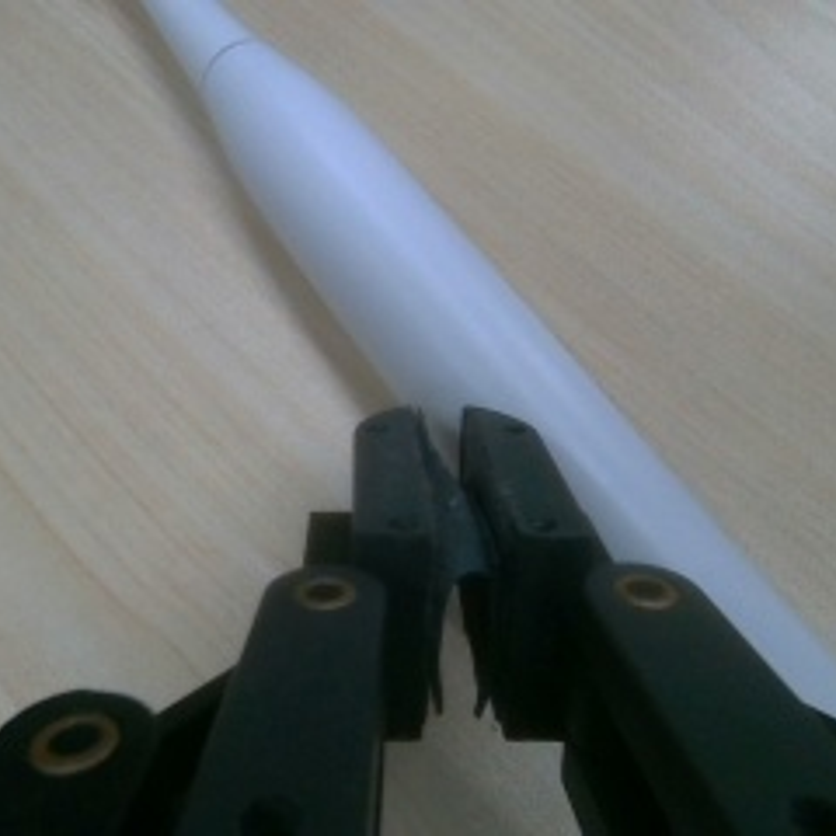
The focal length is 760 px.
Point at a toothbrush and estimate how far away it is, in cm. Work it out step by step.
Location: (398, 262)
Edges: (436, 427), (546, 330)
Size in the image = sqrt((546 - 436)^2 + (427 - 330)^2) = 147 px
Real size ≈ 2.0 cm
Depth = focal length * real size / size in the image = 760 * 2.0 / 147 = 10.3 cm
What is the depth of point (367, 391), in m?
0.133
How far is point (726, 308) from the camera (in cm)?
14.0
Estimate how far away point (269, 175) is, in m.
0.114
